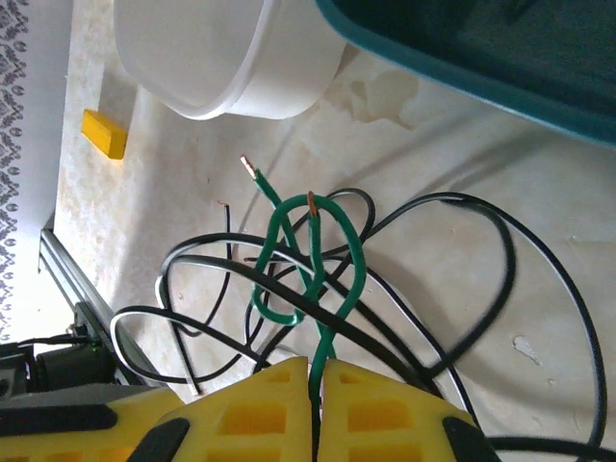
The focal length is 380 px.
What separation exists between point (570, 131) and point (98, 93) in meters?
0.49

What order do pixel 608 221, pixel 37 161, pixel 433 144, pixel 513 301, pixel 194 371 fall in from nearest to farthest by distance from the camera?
pixel 608 221 → pixel 513 301 → pixel 433 144 → pixel 194 371 → pixel 37 161

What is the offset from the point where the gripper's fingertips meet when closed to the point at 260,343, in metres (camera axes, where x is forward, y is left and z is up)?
(0.162, 0.033, -0.037)

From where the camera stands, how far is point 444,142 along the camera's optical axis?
16.7cm

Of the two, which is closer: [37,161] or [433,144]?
[433,144]

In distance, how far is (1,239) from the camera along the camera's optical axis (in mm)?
587

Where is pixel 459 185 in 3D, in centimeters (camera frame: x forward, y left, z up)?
(16.3, -6.5, 2.2)

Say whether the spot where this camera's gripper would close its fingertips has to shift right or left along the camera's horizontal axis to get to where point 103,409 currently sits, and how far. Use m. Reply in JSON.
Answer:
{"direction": "left", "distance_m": 0.051}

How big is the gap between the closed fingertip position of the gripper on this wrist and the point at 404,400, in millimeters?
30

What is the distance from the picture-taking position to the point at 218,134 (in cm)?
28.1

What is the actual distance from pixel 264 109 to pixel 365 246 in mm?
87

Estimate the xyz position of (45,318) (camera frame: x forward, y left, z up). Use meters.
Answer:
(0.625, 0.438, -0.139)

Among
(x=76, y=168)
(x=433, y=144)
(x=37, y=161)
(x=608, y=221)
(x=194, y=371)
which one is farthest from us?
(x=37, y=161)

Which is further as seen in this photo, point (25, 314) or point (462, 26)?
point (25, 314)

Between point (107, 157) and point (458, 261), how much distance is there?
40.5 centimetres

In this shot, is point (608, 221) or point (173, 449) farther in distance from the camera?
point (608, 221)

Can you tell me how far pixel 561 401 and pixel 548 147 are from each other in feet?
0.31

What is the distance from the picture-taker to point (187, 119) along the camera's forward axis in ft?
1.02

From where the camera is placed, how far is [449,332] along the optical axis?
0.17 meters

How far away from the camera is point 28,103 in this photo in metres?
0.55

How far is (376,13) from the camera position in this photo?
0.14 m

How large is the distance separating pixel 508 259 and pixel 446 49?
91 millimetres

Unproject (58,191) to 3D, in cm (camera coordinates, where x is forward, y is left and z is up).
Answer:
(55.5, 37.0, 6.5)

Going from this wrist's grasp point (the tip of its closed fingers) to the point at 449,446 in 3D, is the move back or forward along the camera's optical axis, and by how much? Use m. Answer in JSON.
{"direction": "back", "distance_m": 0.037}

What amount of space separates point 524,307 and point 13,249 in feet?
2.37

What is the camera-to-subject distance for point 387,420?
7.2 centimetres

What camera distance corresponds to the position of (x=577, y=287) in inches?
5.34
